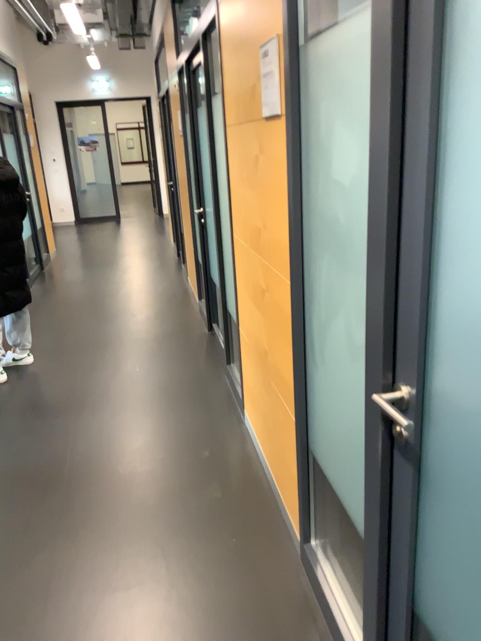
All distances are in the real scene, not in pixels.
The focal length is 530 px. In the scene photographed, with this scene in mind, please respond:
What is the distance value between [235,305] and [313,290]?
1149mm

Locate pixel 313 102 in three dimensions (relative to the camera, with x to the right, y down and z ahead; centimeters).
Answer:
(18, -53, 132)

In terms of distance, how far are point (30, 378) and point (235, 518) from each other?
7.06 ft

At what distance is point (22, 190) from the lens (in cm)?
380

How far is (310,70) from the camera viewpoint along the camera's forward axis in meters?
1.30

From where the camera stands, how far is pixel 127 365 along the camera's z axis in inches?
150

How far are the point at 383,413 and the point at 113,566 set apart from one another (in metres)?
1.40

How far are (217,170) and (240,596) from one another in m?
2.08

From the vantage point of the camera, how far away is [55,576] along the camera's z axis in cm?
198

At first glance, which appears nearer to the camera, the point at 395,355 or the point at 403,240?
the point at 403,240

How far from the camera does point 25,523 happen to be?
2.27 m

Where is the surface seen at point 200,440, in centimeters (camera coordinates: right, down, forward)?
(-21, 67, 281)

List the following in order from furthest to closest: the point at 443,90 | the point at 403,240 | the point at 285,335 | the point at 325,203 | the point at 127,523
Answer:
the point at 127,523
the point at 285,335
the point at 325,203
the point at 403,240
the point at 443,90

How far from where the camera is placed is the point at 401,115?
3.05ft

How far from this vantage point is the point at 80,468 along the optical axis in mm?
2625

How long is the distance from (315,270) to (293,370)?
0.45m

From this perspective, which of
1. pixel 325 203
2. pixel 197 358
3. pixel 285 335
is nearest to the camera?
pixel 325 203

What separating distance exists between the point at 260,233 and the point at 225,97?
0.69 m

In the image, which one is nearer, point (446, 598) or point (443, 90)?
point (443, 90)

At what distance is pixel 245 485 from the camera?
242 centimetres

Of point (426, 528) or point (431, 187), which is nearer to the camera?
point (431, 187)

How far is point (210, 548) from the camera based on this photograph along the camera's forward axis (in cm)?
206

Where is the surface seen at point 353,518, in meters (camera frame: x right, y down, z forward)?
(0.30, 0.53, 1.38)
